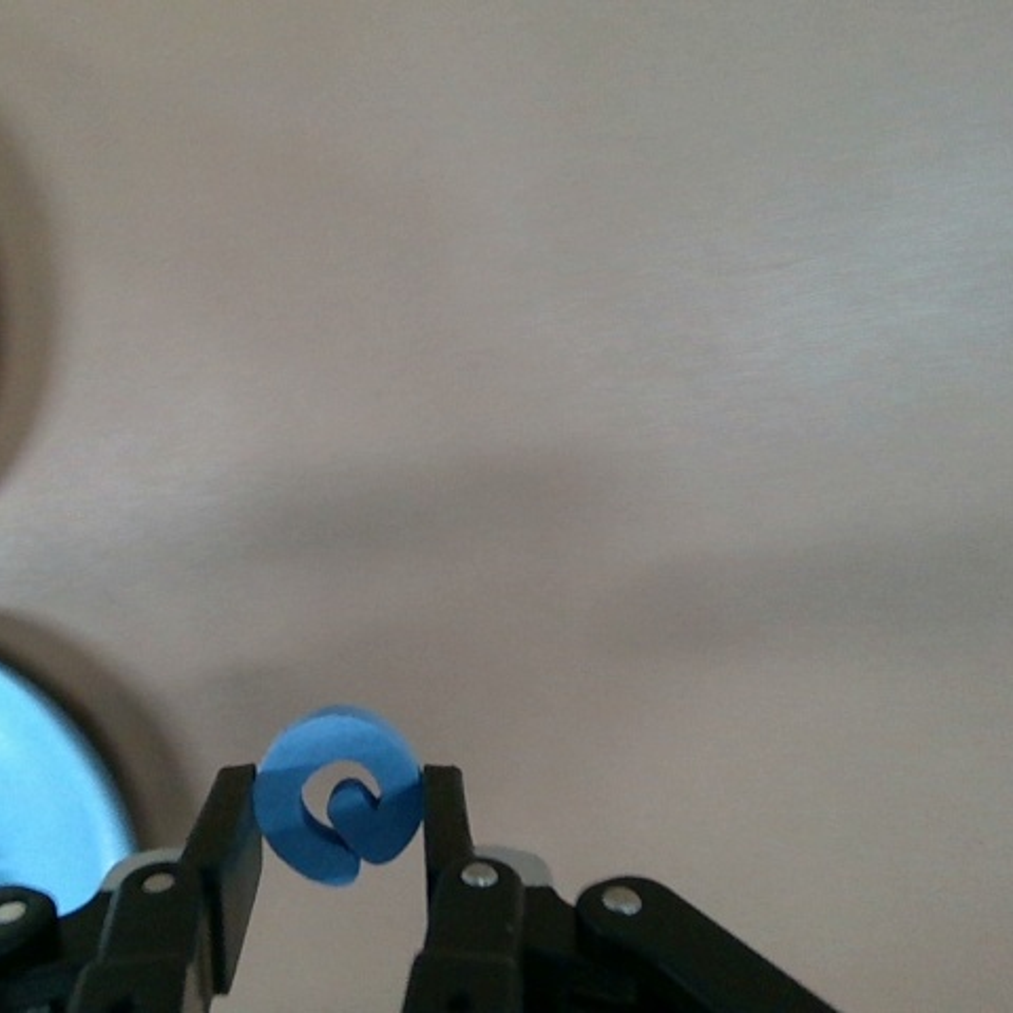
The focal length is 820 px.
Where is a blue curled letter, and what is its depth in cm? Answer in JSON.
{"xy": [372, 828], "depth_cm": 14.7}
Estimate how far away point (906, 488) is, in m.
0.24
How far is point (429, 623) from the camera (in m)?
0.28
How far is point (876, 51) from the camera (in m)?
0.23
